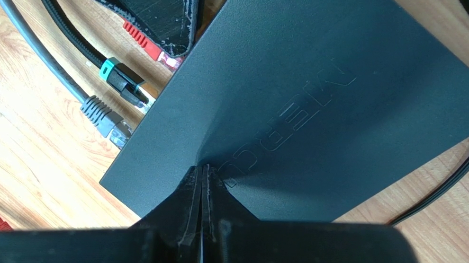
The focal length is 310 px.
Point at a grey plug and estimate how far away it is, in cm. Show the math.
Pixel: (104, 119)
Opposite edges: (98, 130), (114, 111)
Span in the image = √((114 − 98)² + (130 − 111)²) = 25 px
Actual span ≈ 1.5 cm
Depth = focal length × actual span ÷ span in the image = 310 × 1.5 ÷ 25 = 18.6 cm
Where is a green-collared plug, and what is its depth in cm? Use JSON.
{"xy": [121, 81], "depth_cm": 15.5}
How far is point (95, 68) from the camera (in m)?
0.175
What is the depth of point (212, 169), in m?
0.139
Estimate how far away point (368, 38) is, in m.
0.106
